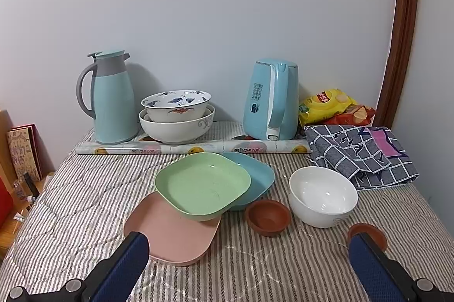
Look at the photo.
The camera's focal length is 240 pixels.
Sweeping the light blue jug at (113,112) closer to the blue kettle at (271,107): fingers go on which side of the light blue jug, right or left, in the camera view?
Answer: left
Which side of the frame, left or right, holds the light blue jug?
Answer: left
